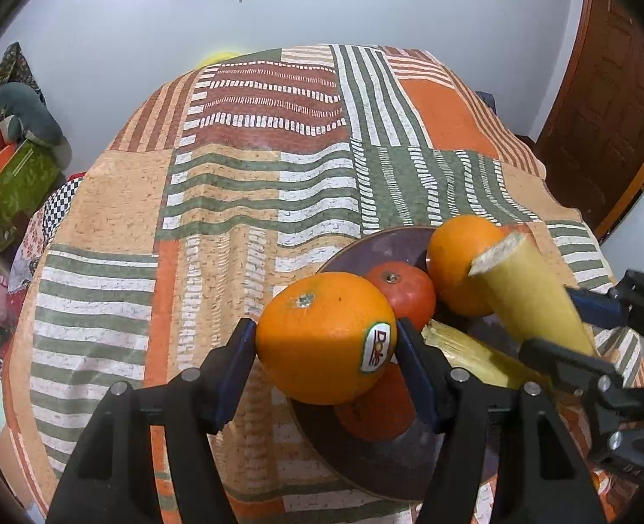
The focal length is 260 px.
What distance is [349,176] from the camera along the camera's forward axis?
235 millimetres

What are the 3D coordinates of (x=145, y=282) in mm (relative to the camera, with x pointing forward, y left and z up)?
(187, 149, -18)

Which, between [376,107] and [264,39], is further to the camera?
[264,39]

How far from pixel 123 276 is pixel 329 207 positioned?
19.2 centimetres

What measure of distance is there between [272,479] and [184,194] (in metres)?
0.240

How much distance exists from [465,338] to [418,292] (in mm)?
40

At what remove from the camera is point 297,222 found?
0.731ft

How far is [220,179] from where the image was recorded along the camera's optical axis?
226 mm

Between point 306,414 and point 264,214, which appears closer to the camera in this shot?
point 306,414

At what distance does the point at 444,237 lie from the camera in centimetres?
14.6

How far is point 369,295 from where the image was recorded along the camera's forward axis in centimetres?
10.1

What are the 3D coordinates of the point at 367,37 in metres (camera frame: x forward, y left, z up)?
(0.820, -0.191, 0.968)

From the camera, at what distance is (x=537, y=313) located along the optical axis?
0.284 feet

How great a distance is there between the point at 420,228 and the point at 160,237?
8.78 inches

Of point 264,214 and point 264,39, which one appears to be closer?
point 264,214

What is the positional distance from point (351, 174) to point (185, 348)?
205mm

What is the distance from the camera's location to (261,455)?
119mm

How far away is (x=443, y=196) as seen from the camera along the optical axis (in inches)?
9.62

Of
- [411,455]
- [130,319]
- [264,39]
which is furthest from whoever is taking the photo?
[264,39]

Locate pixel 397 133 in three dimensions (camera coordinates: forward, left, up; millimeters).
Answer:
(284, -92, 156)

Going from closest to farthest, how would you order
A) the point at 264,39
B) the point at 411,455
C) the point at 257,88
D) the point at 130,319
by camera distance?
the point at 411,455, the point at 130,319, the point at 257,88, the point at 264,39

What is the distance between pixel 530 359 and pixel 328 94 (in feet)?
1.192

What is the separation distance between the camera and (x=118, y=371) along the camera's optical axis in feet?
0.474
